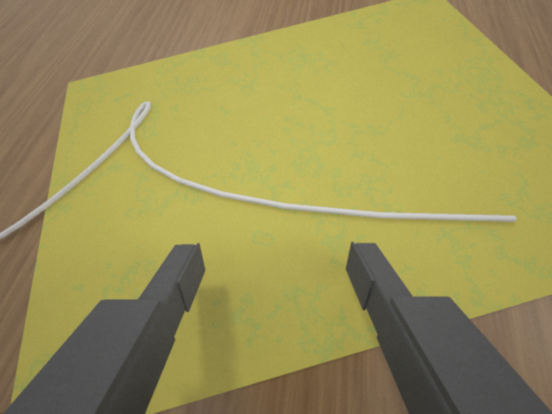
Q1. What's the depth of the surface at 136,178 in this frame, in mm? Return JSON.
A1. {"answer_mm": 168}

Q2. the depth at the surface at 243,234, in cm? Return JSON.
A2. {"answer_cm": 14.4}

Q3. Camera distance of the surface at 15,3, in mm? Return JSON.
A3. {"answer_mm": 299}

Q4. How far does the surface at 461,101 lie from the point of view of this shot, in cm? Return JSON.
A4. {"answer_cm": 17.1}

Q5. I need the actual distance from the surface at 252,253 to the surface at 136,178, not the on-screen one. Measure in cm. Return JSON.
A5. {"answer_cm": 11.5}

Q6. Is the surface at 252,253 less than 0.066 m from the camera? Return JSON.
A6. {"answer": false}

